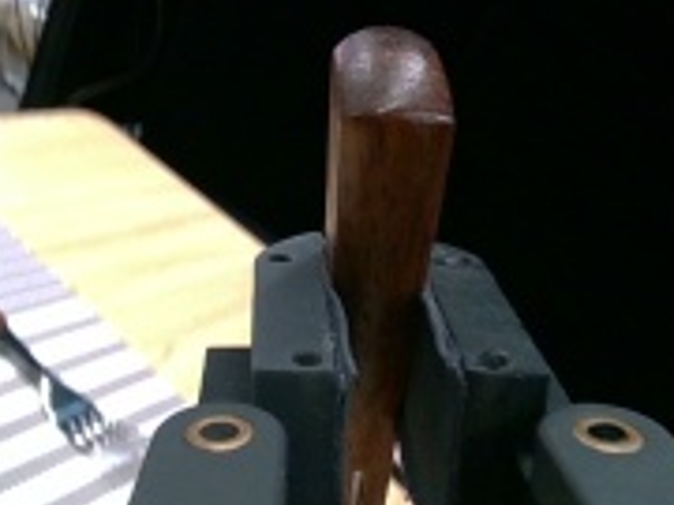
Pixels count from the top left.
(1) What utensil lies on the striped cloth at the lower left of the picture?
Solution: a fork
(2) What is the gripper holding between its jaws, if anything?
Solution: a brown wooden handle
(3) Let me know how far beyond the point at (117, 151) the point at (65, 46) sits along the viewing direction.
Solution: around 35.0 inches
(4) What's the depth of the handle located at (391, 166) in this frame?
Solution: around 3.4 inches
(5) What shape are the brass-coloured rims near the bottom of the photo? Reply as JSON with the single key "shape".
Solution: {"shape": "round"}
